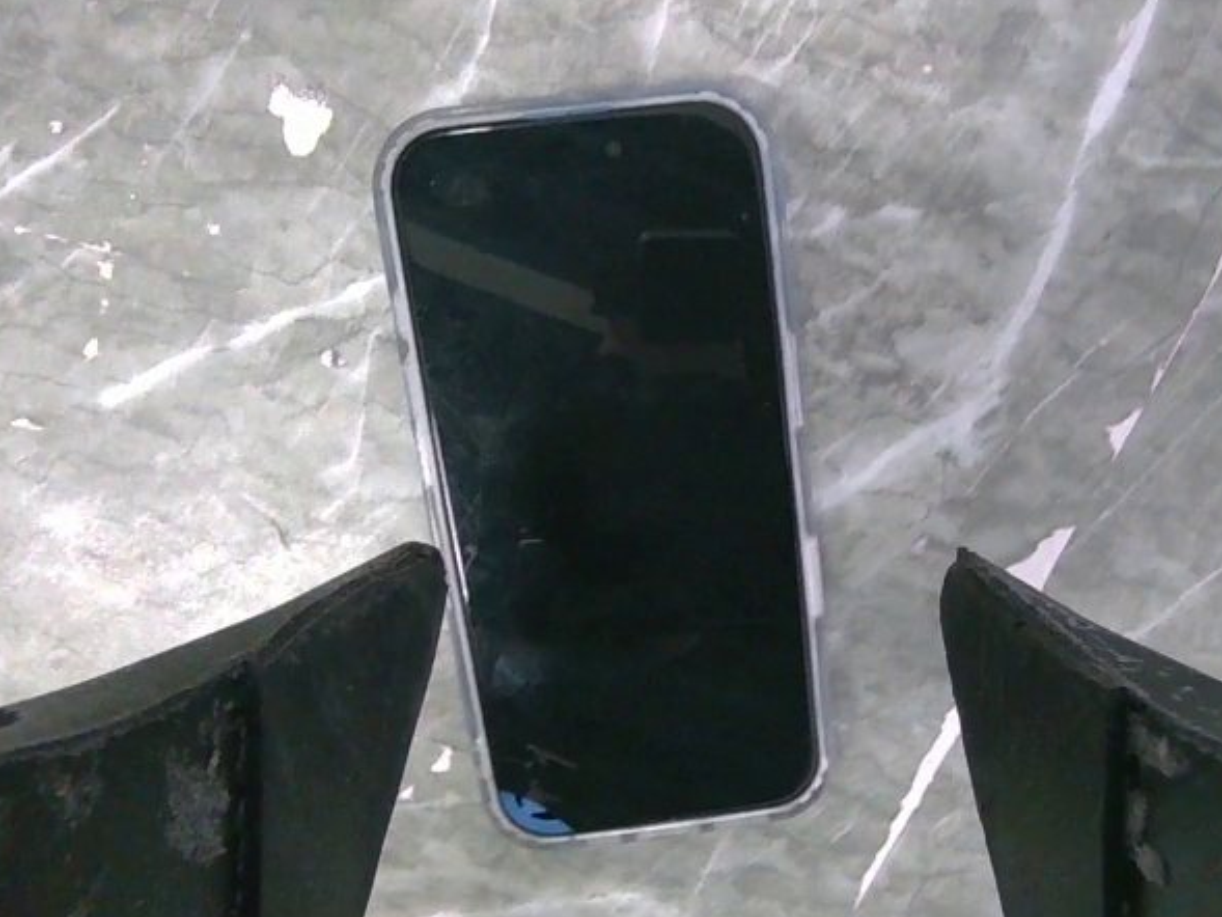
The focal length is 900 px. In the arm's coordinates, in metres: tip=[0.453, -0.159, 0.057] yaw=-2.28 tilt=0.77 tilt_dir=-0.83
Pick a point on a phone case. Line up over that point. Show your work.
Phone case: at (596, 104)
Where the gripper would land: (678, 525)
Error right in the picture ≈ -0.016 m
Error up in the picture ≈ 0.080 m
Picture right, in the arm's axes = (cos(yaw), sin(yaw)) = (cos(-2.28), sin(-2.28)) = (-0.651, -0.759)
Picture up, in the arm's axes = (-sin(yaw), cos(yaw)) = (0.759, -0.651)
Move = error right × picture right + error up × picture up = -0.016 × (-0.651, -0.759) + 0.080 × (0.759, -0.651) = (0.071, -0.040) m
Target = tip + move = (0.453, -0.159) + (0.071, -0.040) = (0.524, -0.199) m
Distance to move = √(0.071² + (-0.040)²) = 0.081 m
Lined up to begin with (within 0.02 m)? 0.081 ≥ 0.02, so no
